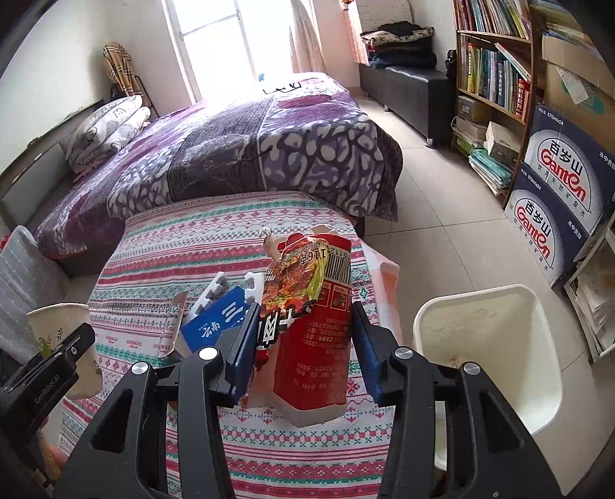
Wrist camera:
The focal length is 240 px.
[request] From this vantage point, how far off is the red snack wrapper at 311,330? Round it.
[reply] 9 centimeters.
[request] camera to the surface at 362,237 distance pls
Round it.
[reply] 71 centimeters.
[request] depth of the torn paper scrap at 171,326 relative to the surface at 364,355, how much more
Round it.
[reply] 21 centimeters.
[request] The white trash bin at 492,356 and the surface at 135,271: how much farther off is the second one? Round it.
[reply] 7 centimeters.
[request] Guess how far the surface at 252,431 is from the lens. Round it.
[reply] 20 centimeters.
